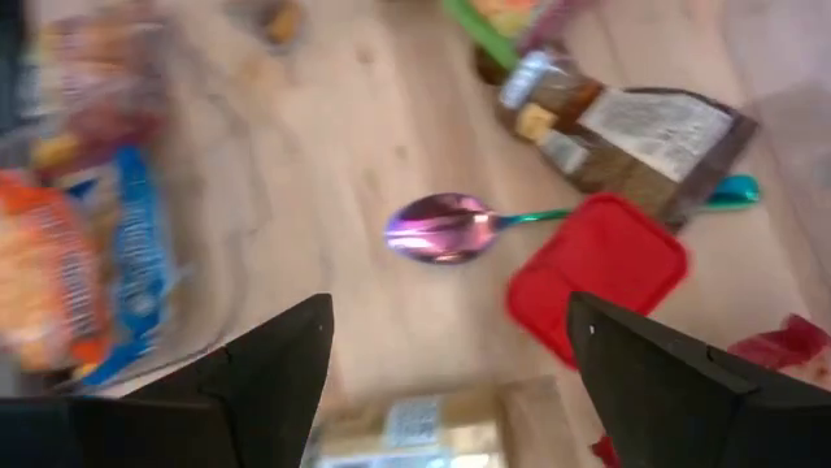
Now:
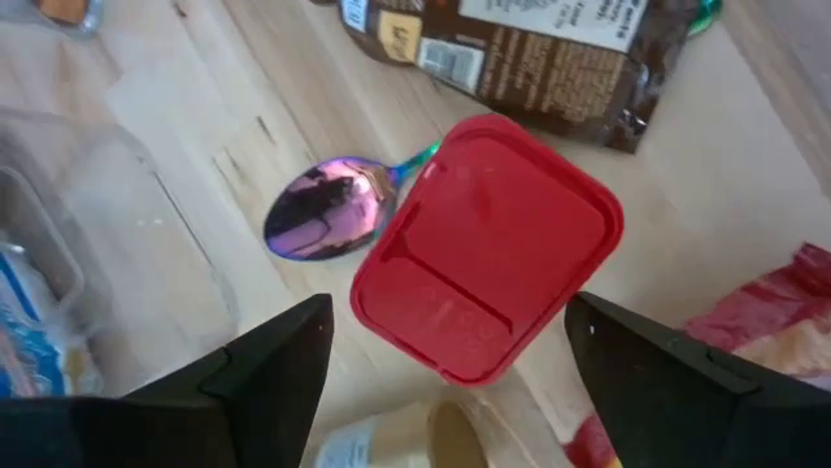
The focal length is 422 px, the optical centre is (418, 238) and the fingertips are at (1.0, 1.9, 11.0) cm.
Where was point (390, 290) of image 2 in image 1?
[536, 291]
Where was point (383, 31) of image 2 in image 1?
[525, 115]
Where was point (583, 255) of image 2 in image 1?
[660, 281]
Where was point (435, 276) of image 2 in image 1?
[567, 284]
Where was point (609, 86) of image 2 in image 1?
[662, 200]
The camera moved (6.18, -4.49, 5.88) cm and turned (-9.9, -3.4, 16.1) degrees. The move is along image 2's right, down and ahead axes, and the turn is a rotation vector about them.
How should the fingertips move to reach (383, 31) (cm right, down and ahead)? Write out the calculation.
In image 1: (525, 115)
Lens distortion: small
Corrected for the turn = (525, 115) rotated by (9.9, 3.4, -16.1) degrees = (508, -3)
Shift in x = 508 - 383 = 125 px
Pixels from centre = 508 - 418 = 90 px
Depth = (focal length · move right - pixels from centre · move ahead) / shift = (422 · 6.18 - 90 · 5.88) / 125 = (2607.96 - 529.2) / 125 = 2078.76 / 125 = 16.6 cm
Right of the camera = (x - centre x) · depth / focal length = (383 - 418) · 16.6 / 422 = -1.4 cm
Down from the camera = (y - centre y) · depth / focal length = (31 - 238) · 16.6 / 422 = -8.1 cm
From the fingertips = (right, down, depth) - fingertips = (-1.4, -8.1, 16.6) - (1.0, 1.9, 11.0) = (-2.4, -10.0, 5.6) cm
Between the fingers? no
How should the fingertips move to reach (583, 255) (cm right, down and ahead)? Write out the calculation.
In image 1: (660, 281)
Lens distortion: small
Corrected for the turn = (660, 281) rotated by (9.9, 3.4, -16.1) degrees = (689, 133)
Shift in y = 133 - 255 = -122 px
Pixels from centre = 133 - 238 = -105 px
Depth = (focal length · move down - pixels from centre · move ahead) / shift = (422 · (-4.49) - (-105) · 5.88) / (-122) = (-1894.78 - (-617.4)) / (-122) = -1277.38 / (-122) = 10.5 cm
Right of the camera = (x - centre x) · depth / focal length = (583 - 418) · 10.5 / 422 = 4.1 cm
Down from the camera = (y - centre y) · depth / focal length = (255 - 238) · 10.5 / 422 = 0.4 cm
From the fingertips = (right, down, depth) - fingertips = (4.1, 0.4, 10.5) - (1.0, 1.9, 11.0) = (3.1, -1.5, -0.5) cm
Between the fingers? maybe
